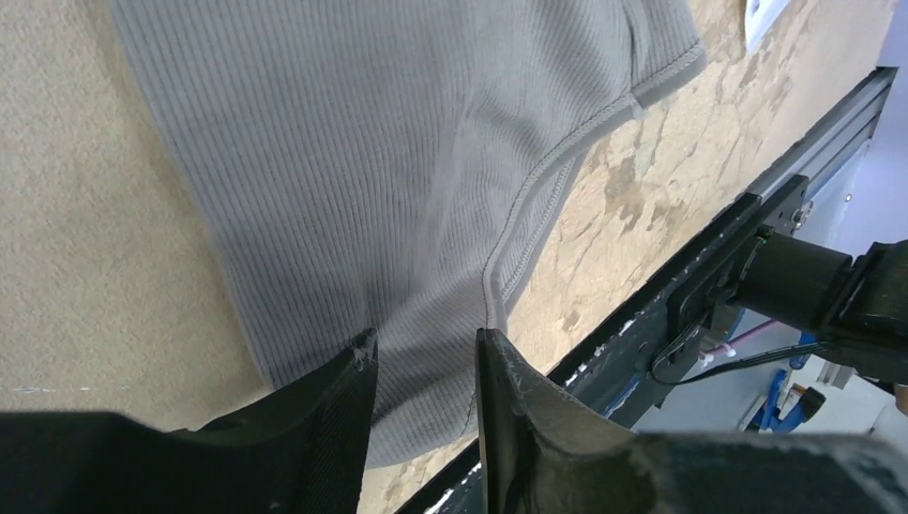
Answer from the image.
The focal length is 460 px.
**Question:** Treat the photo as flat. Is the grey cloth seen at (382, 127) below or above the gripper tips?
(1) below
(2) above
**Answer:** (2)

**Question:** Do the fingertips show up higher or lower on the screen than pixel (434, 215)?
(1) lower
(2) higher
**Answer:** (1)

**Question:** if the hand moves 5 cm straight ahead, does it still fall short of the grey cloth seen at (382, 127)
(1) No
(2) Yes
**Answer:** (1)

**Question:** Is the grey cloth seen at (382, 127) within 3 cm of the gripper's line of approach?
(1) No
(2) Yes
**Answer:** (1)

